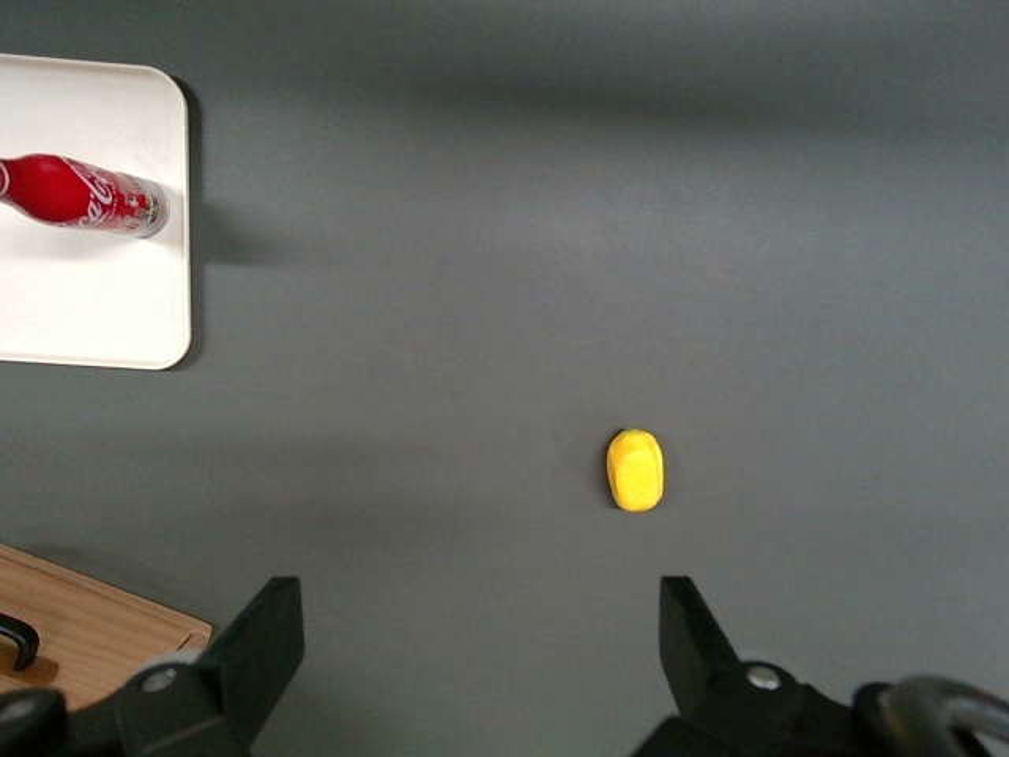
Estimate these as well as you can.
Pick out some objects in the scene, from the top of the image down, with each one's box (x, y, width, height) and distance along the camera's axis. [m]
1. white tray: [0, 55, 191, 314]; 0.560 m
2. red bottle: [0, 155, 169, 82]; 0.423 m
3. yellow plastic object: [607, 429, 57, 84]; 0.561 m

